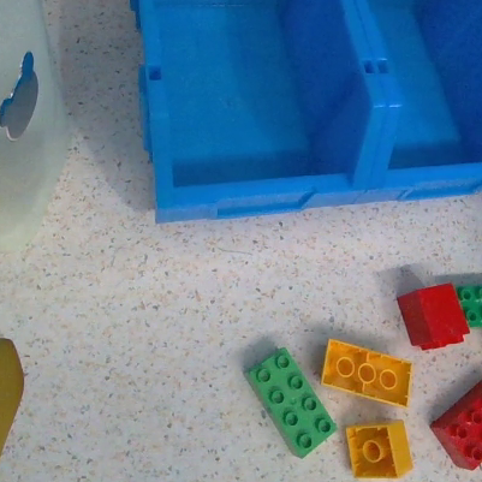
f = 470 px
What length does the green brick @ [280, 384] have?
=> Around 2.5 in long.
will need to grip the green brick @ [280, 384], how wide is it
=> Looks like 1.3 in.
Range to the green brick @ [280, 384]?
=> It's 12.4 in away.
